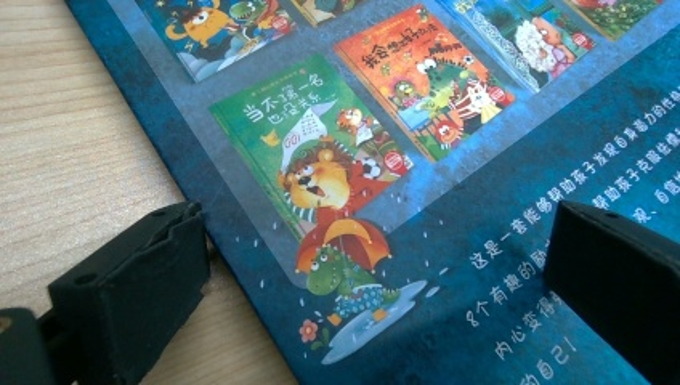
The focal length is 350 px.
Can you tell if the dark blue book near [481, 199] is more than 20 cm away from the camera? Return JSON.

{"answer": false}

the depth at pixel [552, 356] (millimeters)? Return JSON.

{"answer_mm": 80}

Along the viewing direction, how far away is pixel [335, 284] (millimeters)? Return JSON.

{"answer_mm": 83}

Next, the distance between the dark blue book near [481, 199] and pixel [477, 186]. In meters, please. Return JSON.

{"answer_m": 0.004}

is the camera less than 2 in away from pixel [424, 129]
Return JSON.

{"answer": false}

